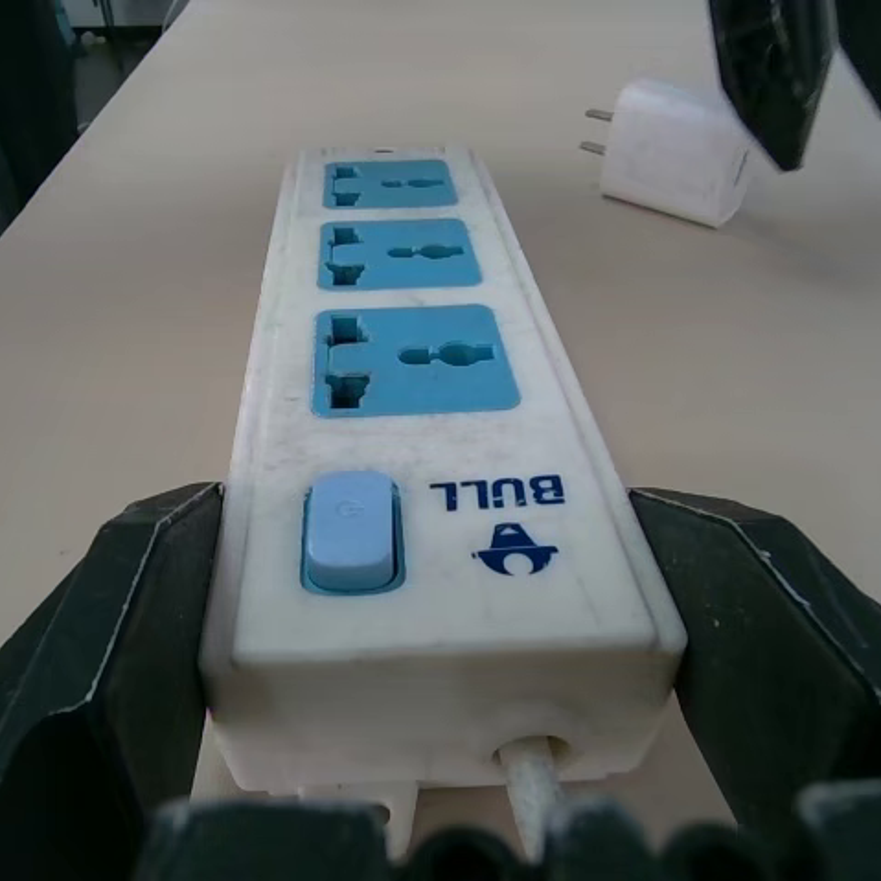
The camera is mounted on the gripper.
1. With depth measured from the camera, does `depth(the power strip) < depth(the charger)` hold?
yes
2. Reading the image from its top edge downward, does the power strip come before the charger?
no
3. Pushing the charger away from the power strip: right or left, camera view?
right
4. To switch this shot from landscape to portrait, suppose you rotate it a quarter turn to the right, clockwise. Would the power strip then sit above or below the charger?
above
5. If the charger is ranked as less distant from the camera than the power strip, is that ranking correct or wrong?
wrong
